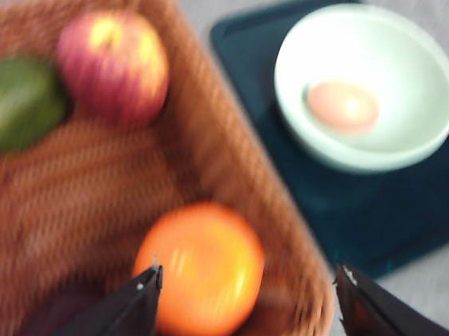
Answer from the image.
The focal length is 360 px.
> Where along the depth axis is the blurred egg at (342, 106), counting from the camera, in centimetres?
From the viewpoint of this photo, the blurred egg at (342, 106) is 31.4 cm away.
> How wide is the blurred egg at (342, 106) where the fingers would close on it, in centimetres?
A gripper closing on the blurred egg at (342, 106) needs an opening of about 6.4 cm.
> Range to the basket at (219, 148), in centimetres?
The basket at (219, 148) sits 25.4 cm from the camera.
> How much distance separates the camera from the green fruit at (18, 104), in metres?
In camera coordinates, the green fruit at (18, 104) has a depth of 0.236 m.
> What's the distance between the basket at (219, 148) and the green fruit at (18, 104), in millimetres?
A straight line from the basket at (219, 148) to the green fruit at (18, 104) would be 132 mm long.
